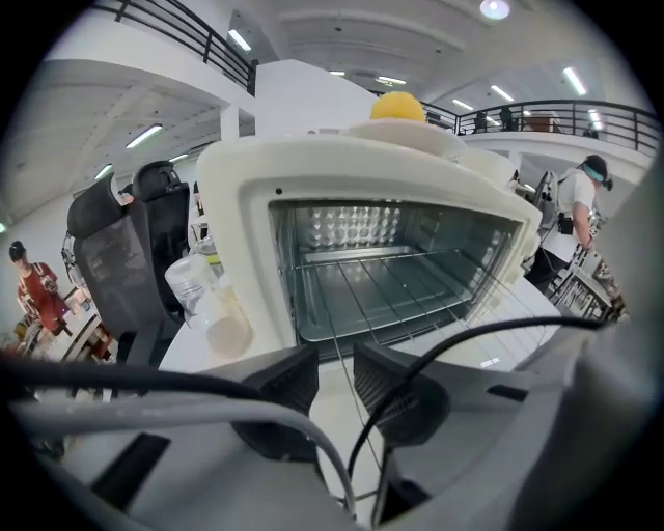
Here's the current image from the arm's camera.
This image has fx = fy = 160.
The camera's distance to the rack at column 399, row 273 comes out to 32.8 cm.
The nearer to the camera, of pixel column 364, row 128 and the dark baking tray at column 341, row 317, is pixel column 364, row 128.
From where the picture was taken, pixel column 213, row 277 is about 17.5 cm away.
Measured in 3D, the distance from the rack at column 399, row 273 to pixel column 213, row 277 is 33.9 cm.
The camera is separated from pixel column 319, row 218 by 32.8 cm.
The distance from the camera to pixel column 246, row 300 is 8.6 cm.
